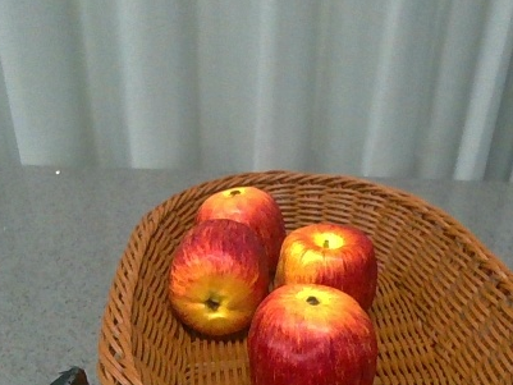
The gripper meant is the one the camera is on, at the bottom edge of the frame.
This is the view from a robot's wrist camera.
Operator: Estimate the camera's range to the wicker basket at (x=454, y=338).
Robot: Relative to the camera, the wicker basket at (x=454, y=338) sits at a depth of 12.6 in.
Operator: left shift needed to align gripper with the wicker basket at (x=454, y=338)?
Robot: No.
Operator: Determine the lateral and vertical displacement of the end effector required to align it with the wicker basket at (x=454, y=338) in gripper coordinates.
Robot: The alignment correction needed for the wicker basket at (x=454, y=338) in the tool frame is 4.7 in to the right and 5.1 in down.
